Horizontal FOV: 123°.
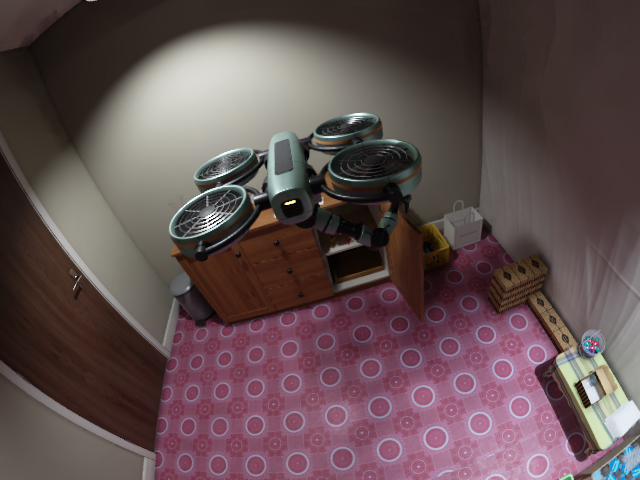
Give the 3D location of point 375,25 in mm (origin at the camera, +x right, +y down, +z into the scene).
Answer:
(321, -1240, 1402)

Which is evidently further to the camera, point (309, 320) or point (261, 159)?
point (309, 320)

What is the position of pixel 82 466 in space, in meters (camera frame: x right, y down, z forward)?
(-1.211, 1.155, 0.859)

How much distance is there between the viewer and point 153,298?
2130 mm

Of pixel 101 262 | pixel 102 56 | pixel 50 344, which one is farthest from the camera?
pixel 101 262

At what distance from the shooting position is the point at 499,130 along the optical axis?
1.67 meters

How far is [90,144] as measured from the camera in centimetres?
153.6

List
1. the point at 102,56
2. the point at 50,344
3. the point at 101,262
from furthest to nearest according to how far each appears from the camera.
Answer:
the point at 101,262 > the point at 102,56 > the point at 50,344

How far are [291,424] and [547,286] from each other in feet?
5.89

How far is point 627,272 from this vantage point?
83.4 cm

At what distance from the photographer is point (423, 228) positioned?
2.23 m

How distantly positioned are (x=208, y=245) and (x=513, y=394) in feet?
5.44

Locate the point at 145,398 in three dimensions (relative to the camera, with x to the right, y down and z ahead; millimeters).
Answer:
(-1194, 1085, 1606)

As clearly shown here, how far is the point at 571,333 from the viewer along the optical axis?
130.3 cm

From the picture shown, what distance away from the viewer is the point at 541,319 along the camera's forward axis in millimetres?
1461

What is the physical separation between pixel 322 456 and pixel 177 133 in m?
2.05

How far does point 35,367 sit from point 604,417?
2.73 meters

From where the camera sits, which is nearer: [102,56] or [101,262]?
[102,56]

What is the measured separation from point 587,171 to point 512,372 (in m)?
1.15

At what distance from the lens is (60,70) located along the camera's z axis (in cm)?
117.8

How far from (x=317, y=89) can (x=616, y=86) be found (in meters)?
1.57

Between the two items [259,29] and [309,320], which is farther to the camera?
[309,320]

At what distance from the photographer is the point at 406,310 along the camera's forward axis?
1895 millimetres
